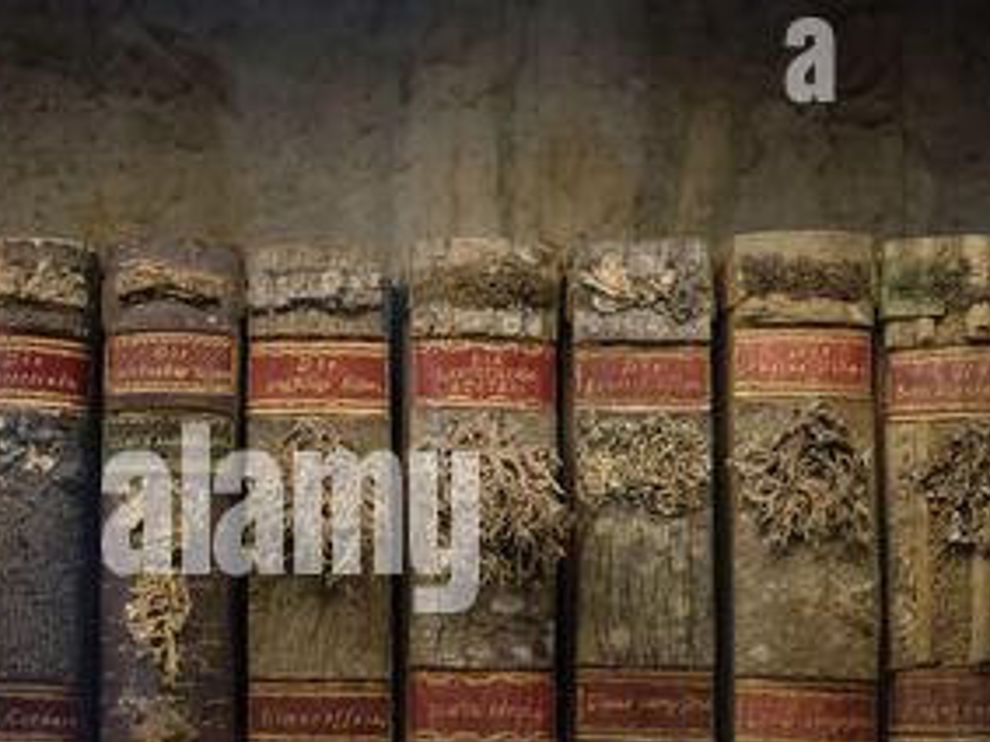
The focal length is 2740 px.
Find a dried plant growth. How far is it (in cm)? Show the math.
Position in the image: (806, 481)
Edges: (788, 418), (827, 540)
Size in pixels = sqrt((827 - 788)^2 + (540 - 418)^2) = 128 px
True size ≈ 4.1 cm
Distance = focal length * true size / size in pixels = 2740 * 4.1 / 128 = 87.8 cm
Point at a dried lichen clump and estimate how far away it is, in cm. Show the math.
Position in the image: (505, 498)
Edges: (467, 418), (543, 582)
Size in pixels = sqrt((543 - 467)^2 + (582 - 418)^2) = 181 px
True size ≈ 5.8 cm
Distance = focal length * true size / size in pixels = 2740 * 5.8 / 181 = 87.8 cm
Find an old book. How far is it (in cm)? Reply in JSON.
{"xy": [802, 547], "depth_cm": 87.1}
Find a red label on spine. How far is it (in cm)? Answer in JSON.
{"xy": [967, 383], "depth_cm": 87.0}
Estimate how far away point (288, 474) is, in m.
0.88
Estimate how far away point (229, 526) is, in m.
0.88
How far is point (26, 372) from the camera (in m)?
0.89
